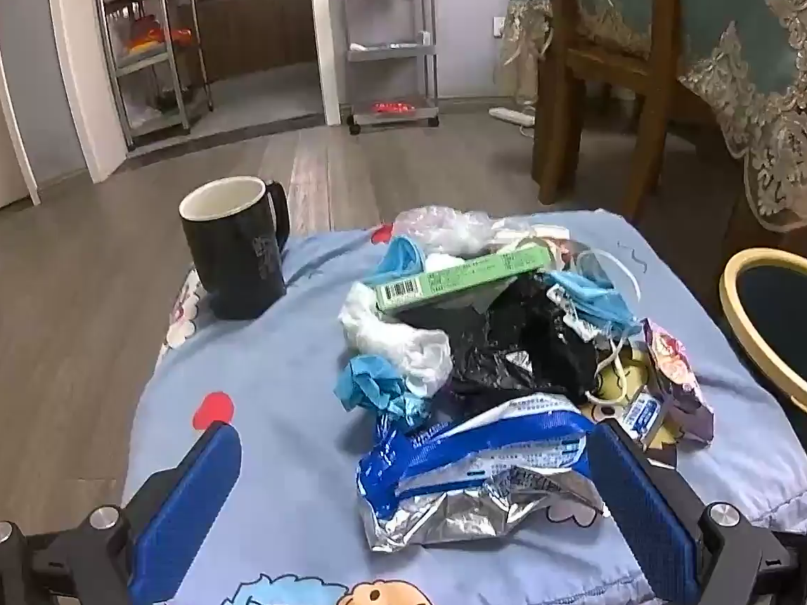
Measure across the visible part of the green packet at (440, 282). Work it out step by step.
Actual size ~ 13.6 cm
Edges: (376, 300), (550, 253)
Size in the image = sqrt((550 - 376)**2 + (300 - 253)**2) = 180 px
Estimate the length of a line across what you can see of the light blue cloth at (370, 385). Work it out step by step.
Actual size ~ 5.7 cm
Edges: (339, 376), (427, 403)
Size in the image = sqrt((427 - 339)**2 + (403 - 376)**2) = 92 px
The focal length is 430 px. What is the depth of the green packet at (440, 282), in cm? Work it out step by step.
Distance = focal length * actual size / size in the image = 430 * 13.6 / 180 = 32.5 cm
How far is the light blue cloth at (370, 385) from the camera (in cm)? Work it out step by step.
Distance = focal length * actual size / size in the image = 430 * 5.7 / 92 = 26.6 cm
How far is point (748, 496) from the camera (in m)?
0.214
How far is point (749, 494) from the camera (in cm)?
21.4
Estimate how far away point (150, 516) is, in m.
0.065
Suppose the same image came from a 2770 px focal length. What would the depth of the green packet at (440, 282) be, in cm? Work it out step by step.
Distance = focal length * actual size / size in the image = 2770 * 13.6 / 180 = 209.3 cm
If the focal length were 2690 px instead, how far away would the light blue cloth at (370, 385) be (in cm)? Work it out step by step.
Distance = focal length * actual size / size in the image = 2690 * 5.7 / 92 = 166.7 cm
